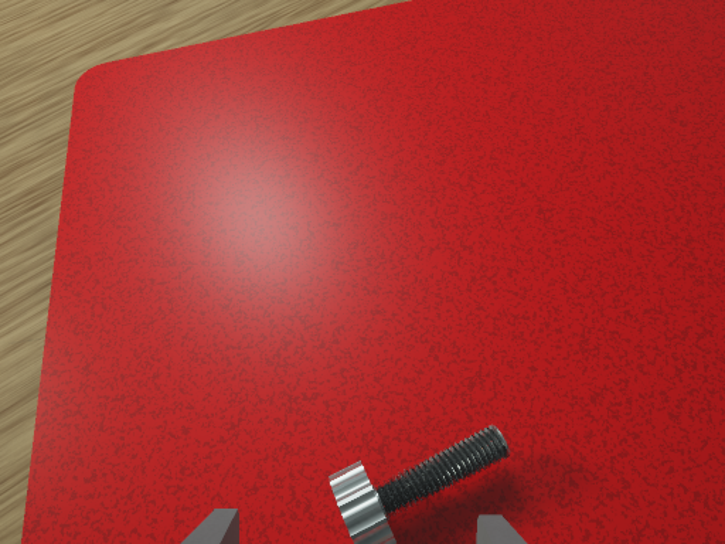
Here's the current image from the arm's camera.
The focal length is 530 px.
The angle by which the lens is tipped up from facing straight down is 31°.
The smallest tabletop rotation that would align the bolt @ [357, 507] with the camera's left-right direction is 25°.
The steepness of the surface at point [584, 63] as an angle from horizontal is 0°.
